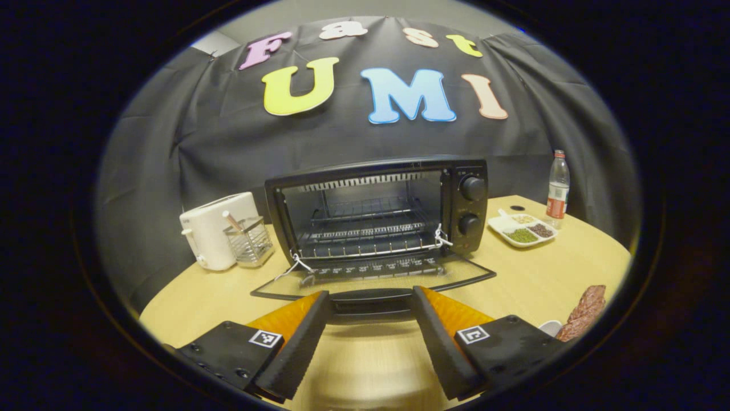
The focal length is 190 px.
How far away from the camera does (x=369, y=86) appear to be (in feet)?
1.773

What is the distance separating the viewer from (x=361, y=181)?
25.0 centimetres

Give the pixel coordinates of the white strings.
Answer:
[296,259]

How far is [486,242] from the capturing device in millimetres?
326

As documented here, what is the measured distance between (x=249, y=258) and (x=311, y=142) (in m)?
0.458

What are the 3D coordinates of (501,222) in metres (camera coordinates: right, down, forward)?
(0.341, 0.041, 0.363)

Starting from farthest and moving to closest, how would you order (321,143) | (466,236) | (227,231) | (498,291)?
(321,143) > (227,231) > (466,236) > (498,291)

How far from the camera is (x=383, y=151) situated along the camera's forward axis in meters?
0.589

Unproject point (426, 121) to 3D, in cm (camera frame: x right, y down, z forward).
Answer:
(22.2, -36.0, 56.8)

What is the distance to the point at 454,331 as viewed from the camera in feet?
0.222

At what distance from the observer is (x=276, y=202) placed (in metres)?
0.268

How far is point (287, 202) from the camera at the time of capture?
0.924ft

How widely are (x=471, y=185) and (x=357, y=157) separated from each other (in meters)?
0.431

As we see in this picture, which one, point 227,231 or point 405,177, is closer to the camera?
point 405,177

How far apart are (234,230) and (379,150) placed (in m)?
0.515

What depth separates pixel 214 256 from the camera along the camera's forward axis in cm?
30.4

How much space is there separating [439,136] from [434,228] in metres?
0.454

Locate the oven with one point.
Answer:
[376, 214]

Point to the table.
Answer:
(542, 274)

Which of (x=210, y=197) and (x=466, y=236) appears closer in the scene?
(x=466, y=236)
